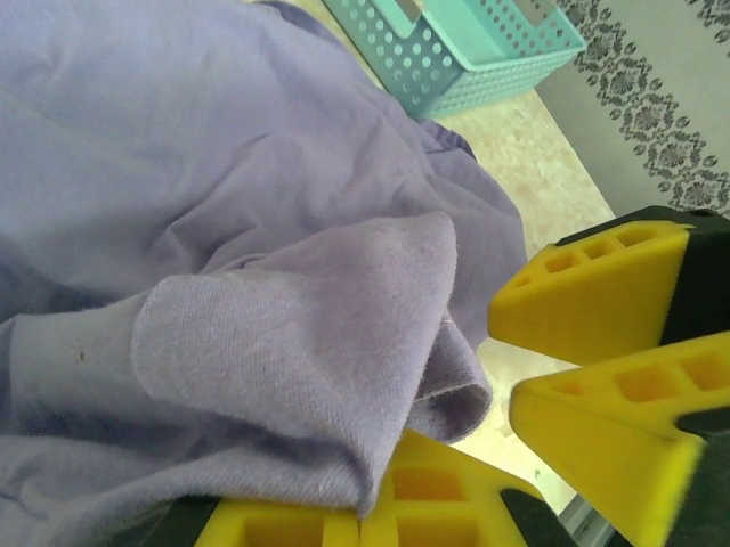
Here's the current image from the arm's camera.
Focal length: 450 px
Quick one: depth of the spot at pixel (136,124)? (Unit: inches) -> 9.6
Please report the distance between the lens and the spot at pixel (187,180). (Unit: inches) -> 10.0
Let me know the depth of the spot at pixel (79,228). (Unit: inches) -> 8.1
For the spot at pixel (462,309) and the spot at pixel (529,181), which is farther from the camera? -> spot at pixel (529,181)
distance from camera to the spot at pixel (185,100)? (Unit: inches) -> 10.4
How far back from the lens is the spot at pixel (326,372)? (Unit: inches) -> 2.7
